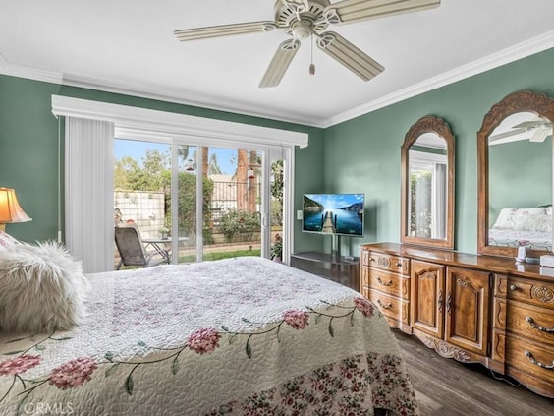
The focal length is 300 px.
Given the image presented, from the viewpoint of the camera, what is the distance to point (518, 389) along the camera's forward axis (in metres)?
1.95

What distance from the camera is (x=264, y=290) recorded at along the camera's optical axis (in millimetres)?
1720

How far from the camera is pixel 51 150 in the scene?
10.1 feet

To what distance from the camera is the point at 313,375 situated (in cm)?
127

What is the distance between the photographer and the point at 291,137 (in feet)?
13.2

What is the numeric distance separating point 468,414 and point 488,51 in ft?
8.92

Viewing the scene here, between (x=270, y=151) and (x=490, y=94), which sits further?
(x=270, y=151)

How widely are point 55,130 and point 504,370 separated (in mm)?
4398

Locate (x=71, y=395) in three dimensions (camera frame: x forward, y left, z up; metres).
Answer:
(0.89, 0.59, -0.54)

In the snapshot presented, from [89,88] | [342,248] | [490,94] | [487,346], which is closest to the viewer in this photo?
[487,346]

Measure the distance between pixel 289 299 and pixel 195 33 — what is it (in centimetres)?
155

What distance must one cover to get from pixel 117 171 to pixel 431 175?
387 centimetres

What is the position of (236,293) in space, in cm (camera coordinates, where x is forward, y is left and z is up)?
(167, 22, -48)

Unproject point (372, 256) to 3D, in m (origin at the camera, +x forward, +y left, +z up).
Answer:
(3.00, -0.99, -0.50)

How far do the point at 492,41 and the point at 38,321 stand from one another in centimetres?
330

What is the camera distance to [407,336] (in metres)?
2.79

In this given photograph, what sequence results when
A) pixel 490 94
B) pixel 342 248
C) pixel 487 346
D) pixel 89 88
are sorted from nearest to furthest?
pixel 487 346, pixel 490 94, pixel 89 88, pixel 342 248

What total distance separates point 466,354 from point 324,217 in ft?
7.26

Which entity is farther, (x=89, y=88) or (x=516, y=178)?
(x=89, y=88)

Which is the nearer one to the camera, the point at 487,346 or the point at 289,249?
the point at 487,346

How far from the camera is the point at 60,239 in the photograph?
123 inches

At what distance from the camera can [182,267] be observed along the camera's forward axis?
2.32 m

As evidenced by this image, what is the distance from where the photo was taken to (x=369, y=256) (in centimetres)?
303
